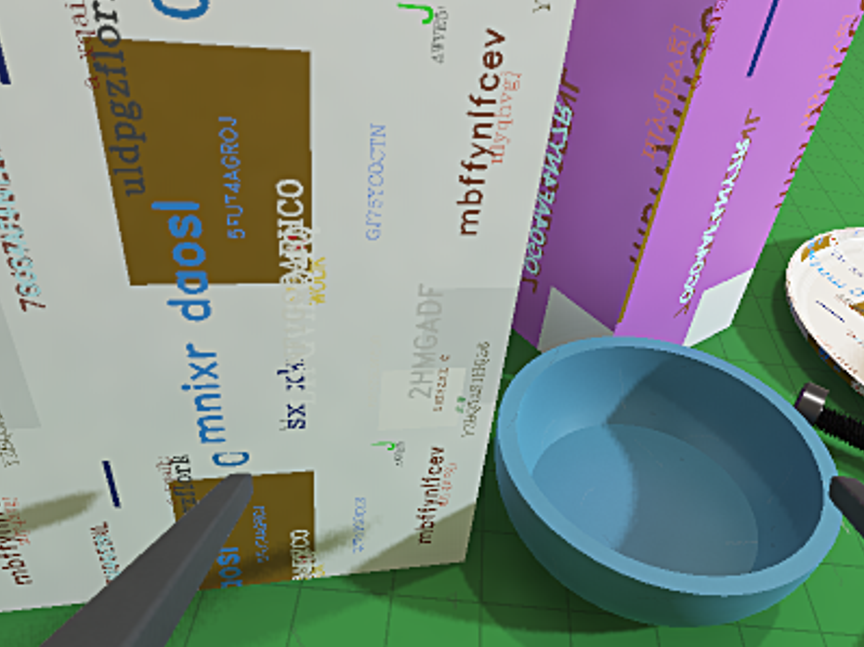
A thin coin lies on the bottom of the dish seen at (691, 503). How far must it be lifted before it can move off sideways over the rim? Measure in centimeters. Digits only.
2.1

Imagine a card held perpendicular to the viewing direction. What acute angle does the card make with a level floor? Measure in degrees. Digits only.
53

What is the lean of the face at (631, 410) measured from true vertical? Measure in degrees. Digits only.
32

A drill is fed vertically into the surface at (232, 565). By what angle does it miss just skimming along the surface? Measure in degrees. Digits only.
0

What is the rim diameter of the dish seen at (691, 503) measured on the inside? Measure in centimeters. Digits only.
6.8

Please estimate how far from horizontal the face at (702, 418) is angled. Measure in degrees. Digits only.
66

